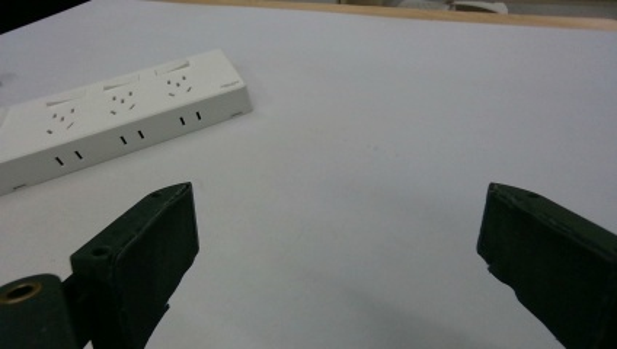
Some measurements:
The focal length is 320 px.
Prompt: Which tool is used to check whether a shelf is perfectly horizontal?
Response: A spirit level

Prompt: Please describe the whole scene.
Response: A white power strip lies on a plain, pale surface toward the left. Two dark gripper fingers reach in from the lower left and right with nothing between them. A light brown edge runs along the top of the surface.

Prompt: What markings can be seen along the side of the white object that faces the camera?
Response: There are pairs of short dark slots along its side.

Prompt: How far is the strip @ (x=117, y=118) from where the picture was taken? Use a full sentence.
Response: The strip @ (x=117, y=118) is at a depth of 9.0 inches.

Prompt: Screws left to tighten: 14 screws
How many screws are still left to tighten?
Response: There are 14 screws left to tighten.

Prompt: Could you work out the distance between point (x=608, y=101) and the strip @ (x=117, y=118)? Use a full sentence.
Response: Taking depth into account, point (x=608, y=101) and the strip @ (x=117, y=118) are 13.8 inches apart.

